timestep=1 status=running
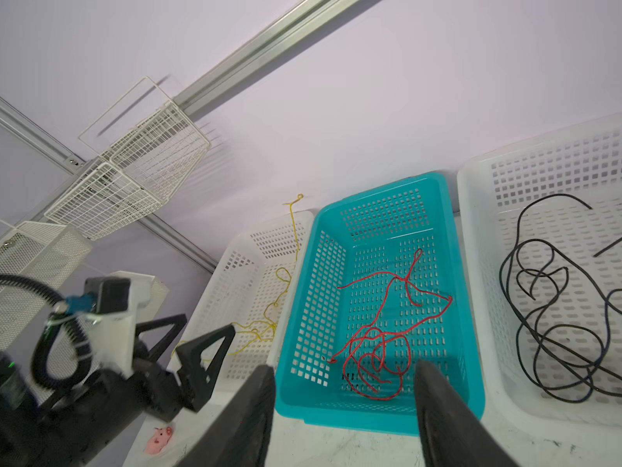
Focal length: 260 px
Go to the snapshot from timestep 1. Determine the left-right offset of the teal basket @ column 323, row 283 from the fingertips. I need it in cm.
About 2.8 centimetres to the left, I think.

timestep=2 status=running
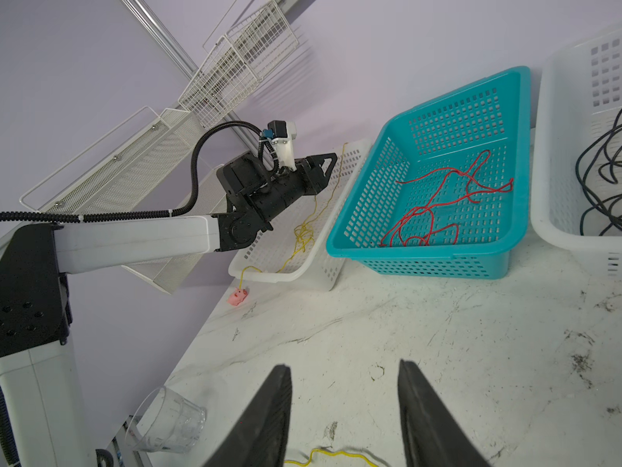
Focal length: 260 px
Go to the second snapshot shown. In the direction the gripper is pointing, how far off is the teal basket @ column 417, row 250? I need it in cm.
19.3 centimetres in the pointing direction.

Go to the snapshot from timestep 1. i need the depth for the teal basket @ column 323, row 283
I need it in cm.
Looks like 48.9 centimetres.

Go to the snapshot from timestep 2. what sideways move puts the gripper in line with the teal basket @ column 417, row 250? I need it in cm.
9.0 centimetres to the right to line up with the teal basket @ column 417, row 250.

